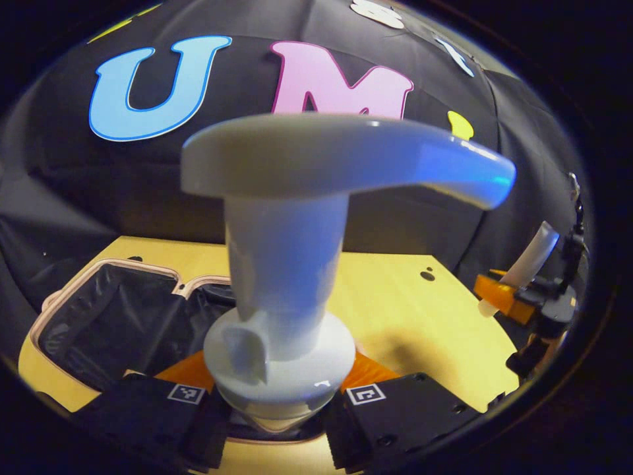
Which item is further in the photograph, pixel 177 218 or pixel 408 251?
pixel 408 251

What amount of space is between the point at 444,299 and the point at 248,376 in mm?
672

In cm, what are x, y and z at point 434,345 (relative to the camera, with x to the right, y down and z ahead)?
(29.2, 27.8, 38.2)

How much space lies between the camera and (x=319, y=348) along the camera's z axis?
0.07m

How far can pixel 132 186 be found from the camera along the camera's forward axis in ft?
1.19

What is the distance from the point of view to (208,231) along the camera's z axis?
51.8 cm

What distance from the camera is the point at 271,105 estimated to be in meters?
0.35

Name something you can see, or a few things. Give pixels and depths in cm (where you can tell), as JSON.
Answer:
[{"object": "white pump bottle", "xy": [285, 264]}, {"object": "wooden counter", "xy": [417, 316], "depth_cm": 47.2}]

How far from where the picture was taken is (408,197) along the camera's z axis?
59.6 cm

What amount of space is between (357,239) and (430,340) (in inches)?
15.89

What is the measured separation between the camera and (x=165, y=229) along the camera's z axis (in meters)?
0.48

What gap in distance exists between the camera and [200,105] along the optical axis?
1.001 ft

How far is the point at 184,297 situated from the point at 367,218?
520 mm

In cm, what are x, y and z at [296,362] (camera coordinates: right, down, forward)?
(-0.6, 5.4, 6.9)

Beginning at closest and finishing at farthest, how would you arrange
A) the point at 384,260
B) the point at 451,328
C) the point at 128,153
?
the point at 128,153, the point at 451,328, the point at 384,260

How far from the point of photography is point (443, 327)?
439 millimetres

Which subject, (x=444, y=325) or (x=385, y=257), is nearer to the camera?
(x=444, y=325)
